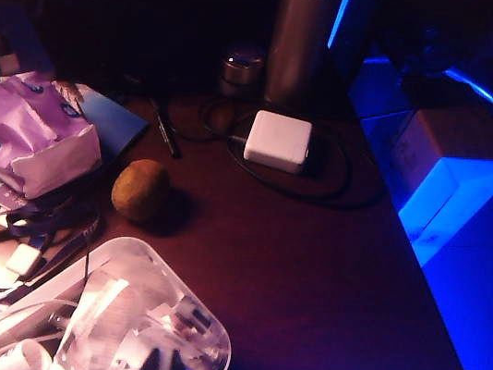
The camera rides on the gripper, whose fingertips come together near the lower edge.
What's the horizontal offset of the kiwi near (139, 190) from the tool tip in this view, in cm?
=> 6.4 centimeters left, roughly.
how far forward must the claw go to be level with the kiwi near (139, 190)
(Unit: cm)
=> The kiwi near (139, 190): 32.7 centimeters.
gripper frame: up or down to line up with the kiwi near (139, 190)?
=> Move the gripper down.
